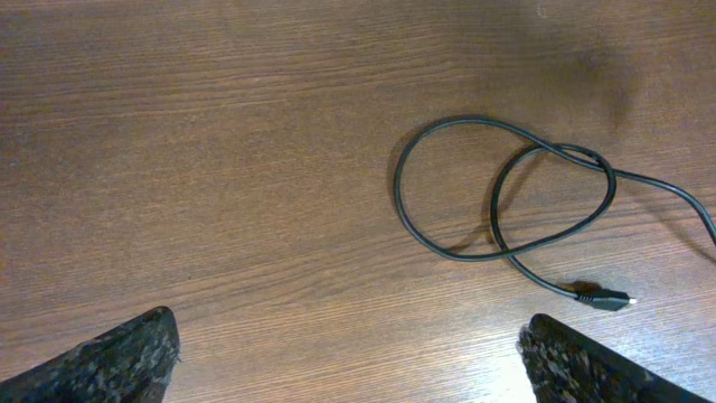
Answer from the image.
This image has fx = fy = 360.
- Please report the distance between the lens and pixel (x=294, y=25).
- 327 millimeters
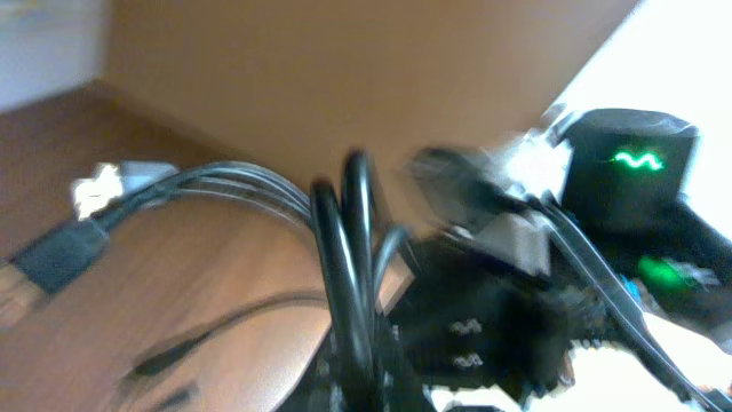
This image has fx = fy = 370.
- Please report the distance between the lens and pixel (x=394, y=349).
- 76 millimeters
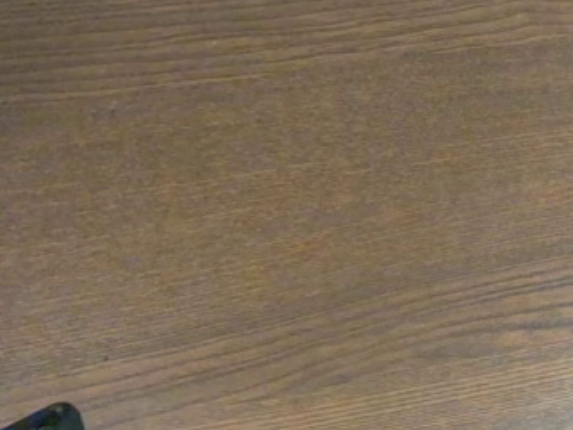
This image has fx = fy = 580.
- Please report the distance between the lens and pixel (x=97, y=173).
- 324 millimeters
